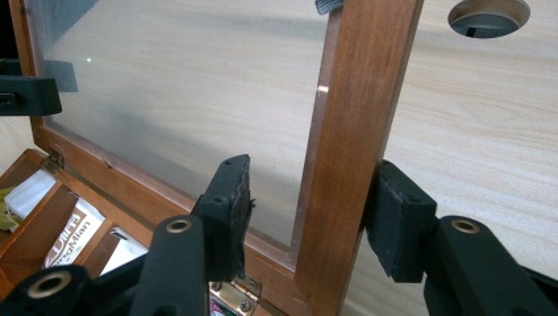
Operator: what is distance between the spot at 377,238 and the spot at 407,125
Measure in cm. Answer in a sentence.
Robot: The real-world distance between the spot at 377,238 and the spot at 407,125 is approximately 12.8 centimetres.
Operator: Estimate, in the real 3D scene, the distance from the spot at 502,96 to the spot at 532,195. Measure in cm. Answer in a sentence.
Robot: In the real scene, the spot at 502,96 and the spot at 532,195 are separated by 6.6 centimetres, point to point.
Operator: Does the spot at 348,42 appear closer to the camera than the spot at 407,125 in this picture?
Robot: Yes
